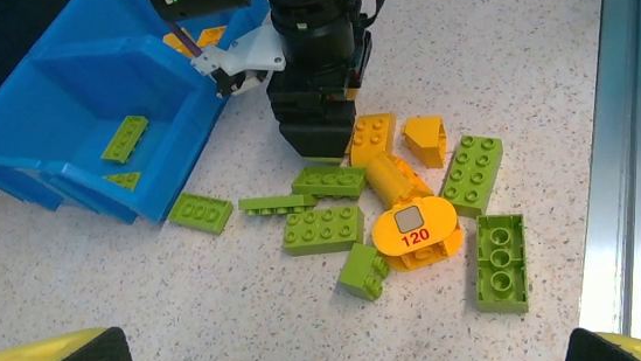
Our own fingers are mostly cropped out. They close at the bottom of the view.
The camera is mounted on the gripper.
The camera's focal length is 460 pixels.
Depth-wise, along the approach, the orange brick at (x=373, y=134) lies in front of the fingers by 31.0 centimetres.
For alignment with the orange brick at (x=373, y=134), the direction of travel is right.
